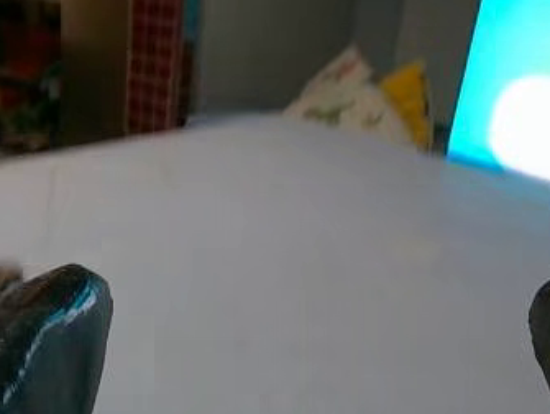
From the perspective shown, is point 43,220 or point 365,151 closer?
point 43,220

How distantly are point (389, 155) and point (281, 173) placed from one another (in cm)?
18.5

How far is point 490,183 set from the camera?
2.957ft

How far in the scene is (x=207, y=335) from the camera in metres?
0.37

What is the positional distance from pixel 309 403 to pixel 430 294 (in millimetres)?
172

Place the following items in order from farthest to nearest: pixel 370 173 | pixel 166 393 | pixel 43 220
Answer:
pixel 370 173 > pixel 43 220 > pixel 166 393

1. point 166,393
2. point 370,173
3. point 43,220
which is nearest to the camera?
point 166,393

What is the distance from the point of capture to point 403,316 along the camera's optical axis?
0.43 m

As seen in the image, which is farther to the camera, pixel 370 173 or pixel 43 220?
pixel 370 173

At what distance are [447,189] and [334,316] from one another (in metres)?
0.49

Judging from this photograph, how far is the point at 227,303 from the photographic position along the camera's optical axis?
416 mm

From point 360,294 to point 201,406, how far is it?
0.17 meters

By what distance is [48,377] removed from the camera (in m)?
0.07

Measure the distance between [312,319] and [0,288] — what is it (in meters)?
0.19

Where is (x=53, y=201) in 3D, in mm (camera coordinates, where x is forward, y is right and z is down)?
(561, -188, -4)

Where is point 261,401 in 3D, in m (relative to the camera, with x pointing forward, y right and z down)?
(0.318, -0.007, 0.095)

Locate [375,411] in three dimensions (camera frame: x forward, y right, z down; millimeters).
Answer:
(321, 49, 101)

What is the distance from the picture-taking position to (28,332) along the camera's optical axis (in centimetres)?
7.3

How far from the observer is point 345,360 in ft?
1.20

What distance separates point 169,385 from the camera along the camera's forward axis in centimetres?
32.3

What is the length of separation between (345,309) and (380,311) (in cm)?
2.3

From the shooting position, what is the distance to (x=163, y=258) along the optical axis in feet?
1.53

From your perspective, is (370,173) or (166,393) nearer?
(166,393)
